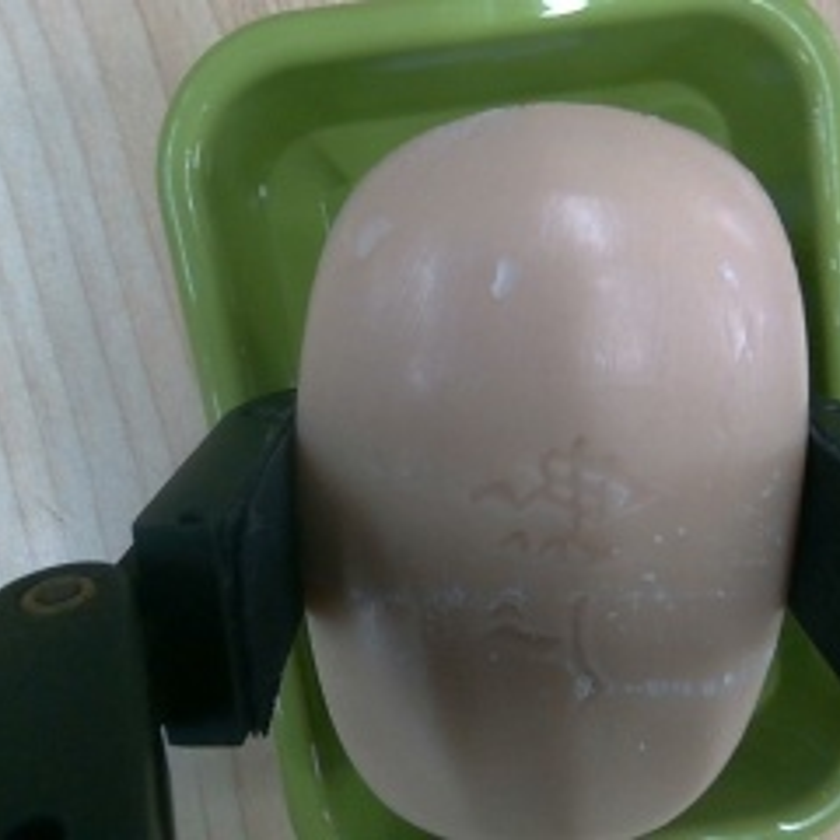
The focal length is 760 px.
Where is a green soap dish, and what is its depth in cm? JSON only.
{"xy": [334, 78], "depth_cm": 10.5}
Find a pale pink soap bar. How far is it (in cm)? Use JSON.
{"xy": [551, 414], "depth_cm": 7.3}
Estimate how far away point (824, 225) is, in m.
0.112
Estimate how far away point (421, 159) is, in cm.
7.8
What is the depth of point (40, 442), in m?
0.136
